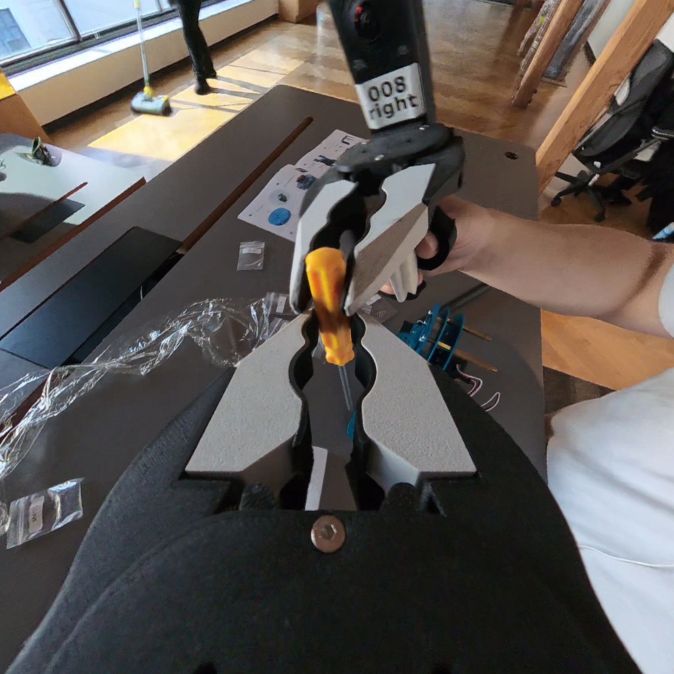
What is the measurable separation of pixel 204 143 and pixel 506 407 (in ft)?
2.595

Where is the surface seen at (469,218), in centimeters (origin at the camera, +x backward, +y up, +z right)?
(-21.1, 8.8, 9.9)

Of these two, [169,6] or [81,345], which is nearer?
[81,345]

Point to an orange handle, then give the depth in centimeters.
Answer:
[328,302], 12.3 centimeters

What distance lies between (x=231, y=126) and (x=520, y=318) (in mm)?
773

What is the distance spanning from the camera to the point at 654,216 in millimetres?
2464

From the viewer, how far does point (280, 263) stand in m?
0.471

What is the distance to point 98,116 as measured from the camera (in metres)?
2.715

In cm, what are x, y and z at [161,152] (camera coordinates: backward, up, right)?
(-248.9, 162.7, -154.4)

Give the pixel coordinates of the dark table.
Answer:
(226, 153)

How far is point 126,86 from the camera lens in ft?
10.066

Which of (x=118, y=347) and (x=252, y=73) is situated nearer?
(x=118, y=347)

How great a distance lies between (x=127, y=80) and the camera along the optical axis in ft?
9.510

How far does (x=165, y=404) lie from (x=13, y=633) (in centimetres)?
20.3

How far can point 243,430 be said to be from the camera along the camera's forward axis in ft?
0.241

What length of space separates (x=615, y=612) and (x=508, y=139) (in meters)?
4.269

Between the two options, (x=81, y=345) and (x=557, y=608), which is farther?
(x=81, y=345)

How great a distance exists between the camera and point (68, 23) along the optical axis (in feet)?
8.388

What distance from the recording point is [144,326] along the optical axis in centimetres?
38.7
